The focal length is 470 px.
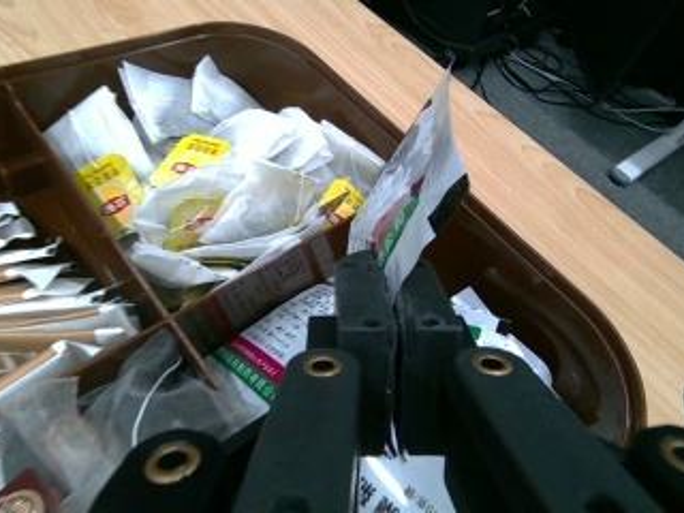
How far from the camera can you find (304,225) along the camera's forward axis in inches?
7.26

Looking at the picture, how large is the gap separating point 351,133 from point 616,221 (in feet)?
0.653

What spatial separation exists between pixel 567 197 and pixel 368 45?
0.190 m

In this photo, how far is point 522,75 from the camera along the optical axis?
1.656 metres

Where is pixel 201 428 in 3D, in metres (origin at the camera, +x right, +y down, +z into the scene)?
(-0.039, 0.048, 0.129)

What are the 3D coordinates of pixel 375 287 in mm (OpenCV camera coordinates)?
(7, 6, 92)

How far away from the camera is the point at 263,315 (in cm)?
19.5

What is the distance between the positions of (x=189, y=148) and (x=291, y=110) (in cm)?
5.4

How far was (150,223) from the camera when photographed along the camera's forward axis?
17.5 cm

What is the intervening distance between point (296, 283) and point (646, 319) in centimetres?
20.8

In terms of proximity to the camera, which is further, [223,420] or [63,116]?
[63,116]

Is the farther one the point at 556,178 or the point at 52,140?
the point at 556,178

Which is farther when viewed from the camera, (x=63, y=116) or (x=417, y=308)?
(x=63, y=116)

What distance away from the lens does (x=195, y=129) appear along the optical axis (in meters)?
0.217

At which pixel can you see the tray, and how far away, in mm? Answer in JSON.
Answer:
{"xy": [552, 311], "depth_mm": 190}

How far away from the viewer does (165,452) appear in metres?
0.056

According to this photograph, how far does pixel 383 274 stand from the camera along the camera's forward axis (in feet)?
0.330

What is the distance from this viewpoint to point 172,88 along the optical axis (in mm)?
222

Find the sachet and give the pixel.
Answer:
[417,176]
